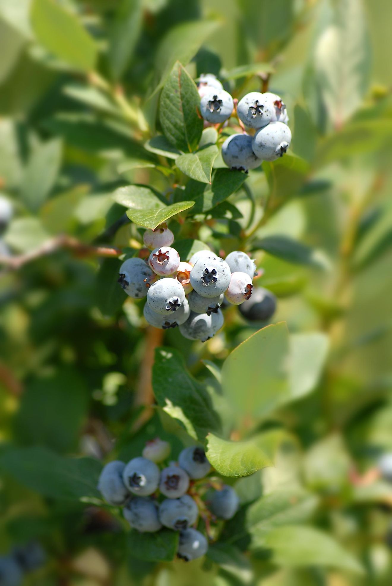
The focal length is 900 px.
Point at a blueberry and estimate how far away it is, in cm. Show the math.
Position in the image: (113, 484)
Edges: (110, 461), (115, 505)
Size in the image = √((115 − 110)² + (505 − 461)²) = 44 px
Physical size ≈ 1.4 cm
Depth = focal length × physical size / size in the image = 900 × 1.4 / 44 = 28.6 cm
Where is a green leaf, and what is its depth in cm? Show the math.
Position in the image: (308, 548)
Edges: (266, 538), (361, 566)
Size in the image = √((361 − 266)² + (566 − 538)²) = 99 px
Physical size ≈ 3.7 cm
Depth = focal length × physical size / size in the image = 900 × 3.7 / 99 = 33.6 cm
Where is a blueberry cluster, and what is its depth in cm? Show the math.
Position in the image: (187, 286)
Edges: (119, 272), (274, 305)
Size in the image = √((274 − 119)² + (305 − 272)²) = 158 px
Physical size ≈ 4.6 cm
Depth = focal length × physical size / size in the image = 900 × 4.6 / 158 = 26.2 cm
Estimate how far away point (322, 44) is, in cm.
37.9
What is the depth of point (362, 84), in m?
0.39
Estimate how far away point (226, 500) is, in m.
0.30
